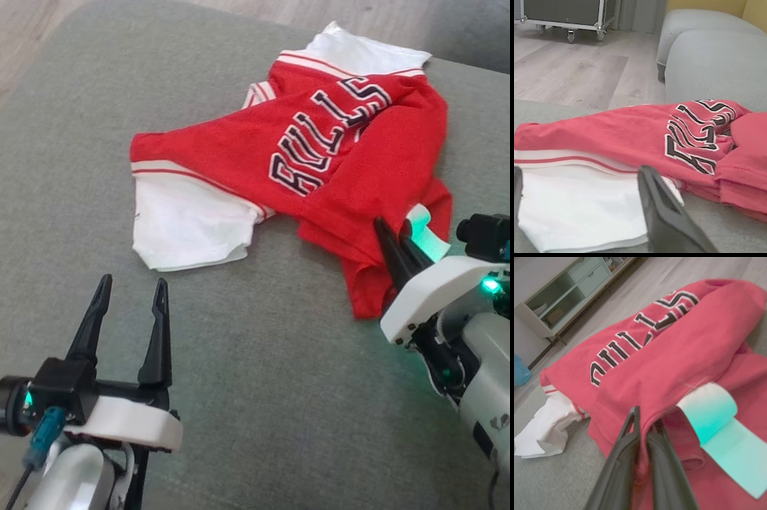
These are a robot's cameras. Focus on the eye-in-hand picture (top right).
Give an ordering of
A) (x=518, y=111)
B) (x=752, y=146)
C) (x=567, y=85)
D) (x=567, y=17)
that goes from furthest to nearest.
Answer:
1. (x=567, y=17)
2. (x=567, y=85)
3. (x=518, y=111)
4. (x=752, y=146)

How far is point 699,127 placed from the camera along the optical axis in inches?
14.05

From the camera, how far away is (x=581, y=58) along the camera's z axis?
218.1 cm

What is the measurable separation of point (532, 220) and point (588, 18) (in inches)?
99.90

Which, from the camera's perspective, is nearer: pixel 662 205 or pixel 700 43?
pixel 662 205

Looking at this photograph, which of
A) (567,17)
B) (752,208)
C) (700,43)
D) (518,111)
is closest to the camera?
(752,208)

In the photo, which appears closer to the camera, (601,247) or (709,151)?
(601,247)

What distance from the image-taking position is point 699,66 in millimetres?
946

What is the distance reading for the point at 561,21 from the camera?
2517 millimetres

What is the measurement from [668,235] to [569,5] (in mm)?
2677

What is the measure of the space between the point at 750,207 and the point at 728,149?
0.267 feet

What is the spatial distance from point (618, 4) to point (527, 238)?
3609 mm

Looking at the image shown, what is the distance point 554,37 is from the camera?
2741mm

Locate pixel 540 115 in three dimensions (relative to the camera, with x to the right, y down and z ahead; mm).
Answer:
(-139, -16, 398)

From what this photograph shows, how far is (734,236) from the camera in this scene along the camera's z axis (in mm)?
237

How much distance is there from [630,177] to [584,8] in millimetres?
2492

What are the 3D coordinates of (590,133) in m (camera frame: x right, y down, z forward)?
(-0.046, 0.007, 0.271)

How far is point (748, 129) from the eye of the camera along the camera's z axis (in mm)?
336

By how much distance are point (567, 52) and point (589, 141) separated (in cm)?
218.3

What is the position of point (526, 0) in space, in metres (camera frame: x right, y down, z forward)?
(-0.959, -1.078, 2.449)

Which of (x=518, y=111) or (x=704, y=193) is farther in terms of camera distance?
(x=518, y=111)

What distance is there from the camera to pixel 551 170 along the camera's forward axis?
255 mm

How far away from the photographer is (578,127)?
0.273m
